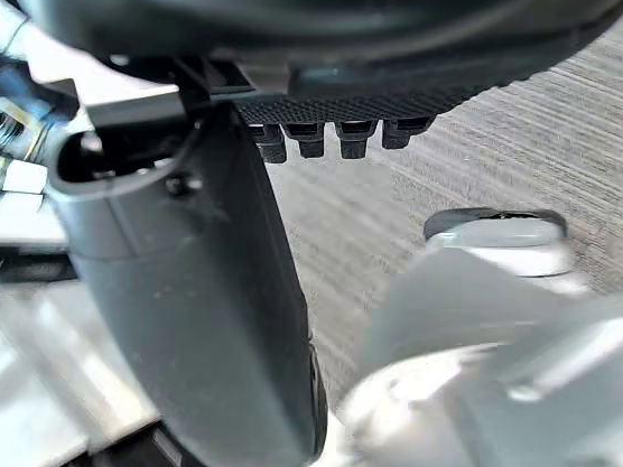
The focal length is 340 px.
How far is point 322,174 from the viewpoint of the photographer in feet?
2.299

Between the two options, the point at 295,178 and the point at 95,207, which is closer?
the point at 95,207

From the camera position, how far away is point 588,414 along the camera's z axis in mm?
94

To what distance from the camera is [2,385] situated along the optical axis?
0.375 meters

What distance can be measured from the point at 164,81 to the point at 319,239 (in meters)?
0.653

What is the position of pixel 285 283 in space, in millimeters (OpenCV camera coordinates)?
(-5, 10, 64)

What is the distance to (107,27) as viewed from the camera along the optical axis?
0.043 m

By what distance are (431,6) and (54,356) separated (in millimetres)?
548

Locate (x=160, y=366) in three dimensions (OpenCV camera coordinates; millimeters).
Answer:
(-25, 22, 57)

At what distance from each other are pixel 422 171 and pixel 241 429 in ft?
2.007

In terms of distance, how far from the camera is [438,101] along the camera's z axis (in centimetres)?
7.2

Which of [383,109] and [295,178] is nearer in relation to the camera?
[383,109]

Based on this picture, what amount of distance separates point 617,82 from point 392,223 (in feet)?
1.350

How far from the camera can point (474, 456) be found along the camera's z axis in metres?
0.100

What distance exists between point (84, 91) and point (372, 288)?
634mm

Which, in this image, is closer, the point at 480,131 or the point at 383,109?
the point at 383,109

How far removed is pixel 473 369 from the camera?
11.3cm

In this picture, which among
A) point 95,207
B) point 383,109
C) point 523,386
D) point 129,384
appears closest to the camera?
point 95,207

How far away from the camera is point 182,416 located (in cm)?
6.2

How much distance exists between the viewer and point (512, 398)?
10.3 cm

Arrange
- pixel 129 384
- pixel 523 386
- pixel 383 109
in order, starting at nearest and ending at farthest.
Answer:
pixel 383 109 → pixel 523 386 → pixel 129 384

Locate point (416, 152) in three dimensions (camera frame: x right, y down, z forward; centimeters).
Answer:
(19.7, -15.1, 62.2)

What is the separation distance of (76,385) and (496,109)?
0.734m
